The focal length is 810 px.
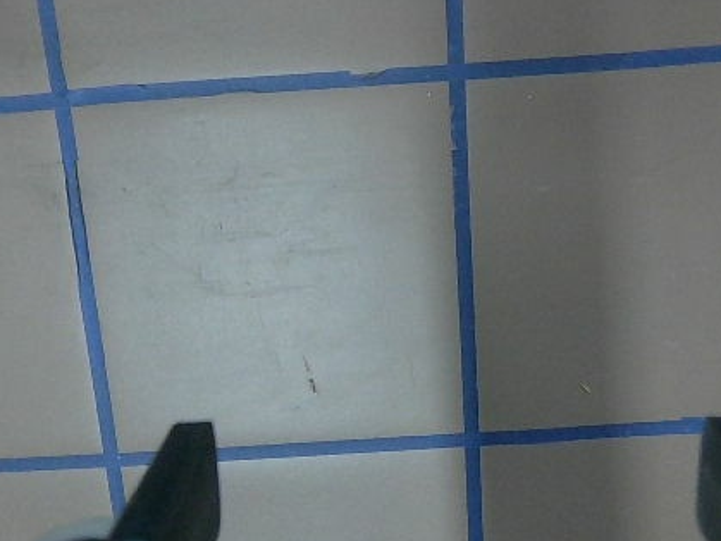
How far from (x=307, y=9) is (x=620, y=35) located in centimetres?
18.5

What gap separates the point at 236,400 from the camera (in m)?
0.54

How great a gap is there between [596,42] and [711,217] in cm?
13.1

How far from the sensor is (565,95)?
0.47m

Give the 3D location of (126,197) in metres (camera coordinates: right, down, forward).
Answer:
(-0.144, -0.045, 0.504)

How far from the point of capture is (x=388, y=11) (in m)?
0.47

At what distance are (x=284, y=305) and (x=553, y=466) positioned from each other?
8.16 inches

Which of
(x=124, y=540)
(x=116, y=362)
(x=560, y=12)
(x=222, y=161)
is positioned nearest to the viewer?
(x=124, y=540)

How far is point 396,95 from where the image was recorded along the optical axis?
1.575 feet

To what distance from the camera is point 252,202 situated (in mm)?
501

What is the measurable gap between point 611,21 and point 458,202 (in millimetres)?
140

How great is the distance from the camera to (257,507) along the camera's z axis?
554 millimetres

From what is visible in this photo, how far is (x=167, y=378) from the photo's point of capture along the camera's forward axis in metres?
0.53

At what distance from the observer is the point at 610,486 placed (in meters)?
0.54

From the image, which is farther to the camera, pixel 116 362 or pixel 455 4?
pixel 116 362

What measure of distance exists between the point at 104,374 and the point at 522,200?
29.1 centimetres

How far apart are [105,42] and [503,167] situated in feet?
0.82

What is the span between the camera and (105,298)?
52.2 centimetres

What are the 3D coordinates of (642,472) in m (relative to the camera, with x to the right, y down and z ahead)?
(0.188, 0.135, 0.534)

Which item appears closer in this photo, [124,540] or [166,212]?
[124,540]

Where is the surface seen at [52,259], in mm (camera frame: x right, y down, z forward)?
(-193, -7, 517)

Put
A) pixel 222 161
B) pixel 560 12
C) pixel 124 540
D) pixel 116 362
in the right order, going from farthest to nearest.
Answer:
pixel 116 362 > pixel 222 161 > pixel 560 12 > pixel 124 540

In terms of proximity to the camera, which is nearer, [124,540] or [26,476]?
[124,540]
